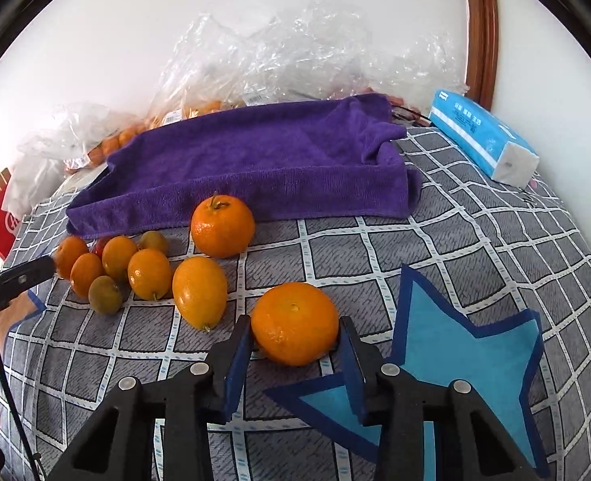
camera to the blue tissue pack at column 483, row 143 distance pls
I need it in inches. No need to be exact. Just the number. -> 8
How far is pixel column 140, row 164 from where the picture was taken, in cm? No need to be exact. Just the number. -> 29
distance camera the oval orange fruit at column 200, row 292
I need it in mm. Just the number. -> 117
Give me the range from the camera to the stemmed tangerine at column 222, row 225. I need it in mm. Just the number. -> 143
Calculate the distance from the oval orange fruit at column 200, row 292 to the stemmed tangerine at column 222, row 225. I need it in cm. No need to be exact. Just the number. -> 4
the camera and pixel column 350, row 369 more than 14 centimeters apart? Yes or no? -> no
